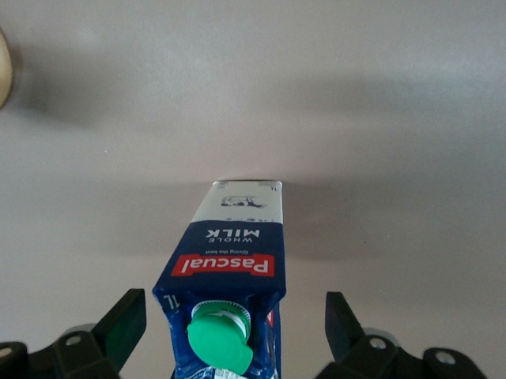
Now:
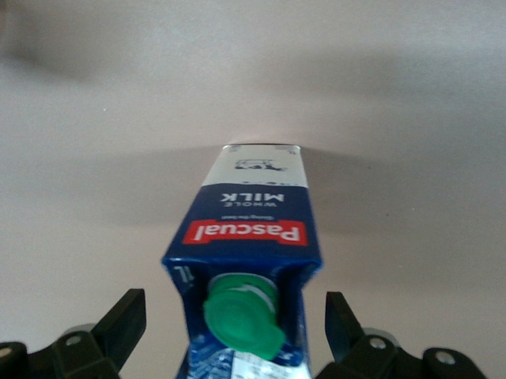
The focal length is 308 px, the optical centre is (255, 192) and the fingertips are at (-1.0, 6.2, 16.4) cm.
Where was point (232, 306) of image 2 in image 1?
[211, 329]
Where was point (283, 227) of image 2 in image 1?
[256, 260]
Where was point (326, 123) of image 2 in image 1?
[306, 158]
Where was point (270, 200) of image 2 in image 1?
[248, 235]
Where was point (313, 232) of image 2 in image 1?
[282, 264]
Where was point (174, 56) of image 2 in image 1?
[168, 104]
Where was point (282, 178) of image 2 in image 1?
[261, 215]
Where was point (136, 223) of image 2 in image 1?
[133, 253]
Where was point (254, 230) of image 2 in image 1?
[231, 263]
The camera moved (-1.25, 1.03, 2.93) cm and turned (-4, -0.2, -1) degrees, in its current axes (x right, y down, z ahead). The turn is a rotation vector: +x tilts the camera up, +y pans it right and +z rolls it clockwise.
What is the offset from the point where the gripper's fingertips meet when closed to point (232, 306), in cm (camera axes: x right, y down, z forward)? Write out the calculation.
In image 1: (211, 329)
Lens distortion: small
With the camera's turn undone = (211, 329) rotated by (4, 0.2, 1) degrees = (211, 303)
Disparity in x = 211 − 232 = -21 px
Pixels from centre = 211 − 255 = -44 px
Depth = (focal length × move right − pixels from centre × move ahead) / disparity = (308 × (-1.25) − (-44) × 2.93) / (-21) = (-385 − (-128.92)) / (-21) = -256.08 / (-21) = 12.2 cm
Right of the camera = (x − centre x) × depth / focal length = (232 − 255) × 12.2 / 308 = -0.9 cm
Down from the camera = (y − centre y) × depth / focal length = (306 − 192) × 12.2 / 308 = 4.5 cm
From the fingertips = (right, down, depth) − fingertips = (-0.9, 4.5, 12.2) − (-1.0, 6.2, 16.4) = (0.1, -1.7, -4.2) cm
Would the fingertips close on that exact spot? no
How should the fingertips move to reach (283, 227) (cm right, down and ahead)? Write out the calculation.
In image 1: (256, 260)
Lens distortion: small
With the camera's turn undone = (256, 260) rotated by (4, 0.2, 1) degrees = (256, 238)
Disparity in x = 256 − 283 = -27 px
Pixels from centre = 256 − 255 = 1 px
Depth = (focal length × move right − pixels from centre × move ahead) / disparity = (308 × (-1.25) − 1 × 2.93) / (-27) = (-385 − 2.93) / (-27) = -387.93 / (-27) = 14.4 cm
Right of the camera = (x − centre x) × depth / focal length = (283 − 255) × 14.4 / 308 = 1.3 cm
Down from the camera = (y − centre y) × depth / focal length = (227 − 192) × 14.4 / 308 = 1.6 cm
From the fingertips = (right, down, depth) − fingertips = (1.3, 1.6, 14.4) − (-1.0, 6.2, 16.4) = (2.3, -4.6, -2.0) cm
Would the fingertips close on that exact spot? no
